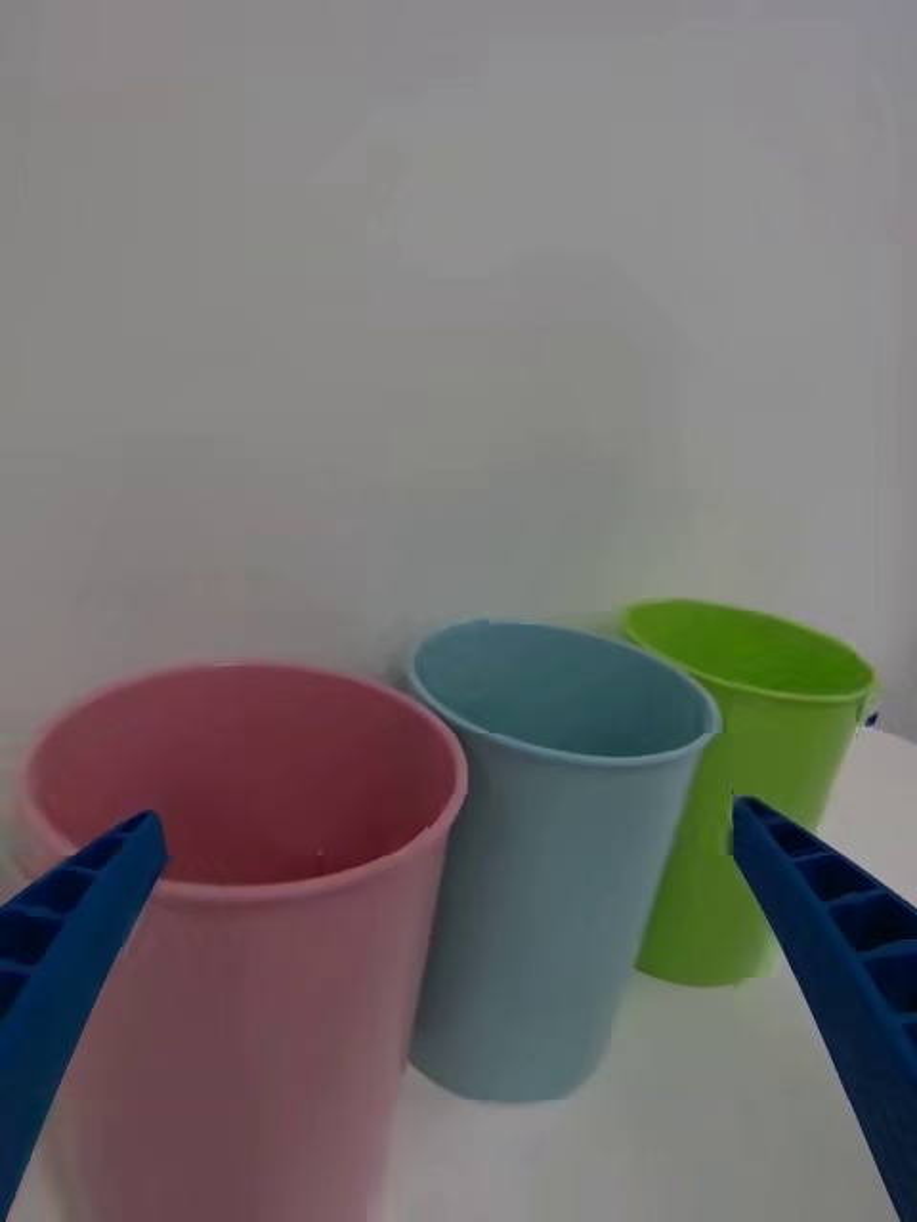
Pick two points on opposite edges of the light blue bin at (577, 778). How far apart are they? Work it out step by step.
Real span ~ 26.5 cm
Opposite edges: (564, 628), (566, 1092)
Span in the image = sqrt((566 - 564)**2 + (1092 - 628)**2) = 464 px
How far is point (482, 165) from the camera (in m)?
0.379
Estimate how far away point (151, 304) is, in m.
0.313
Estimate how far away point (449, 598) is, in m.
0.461
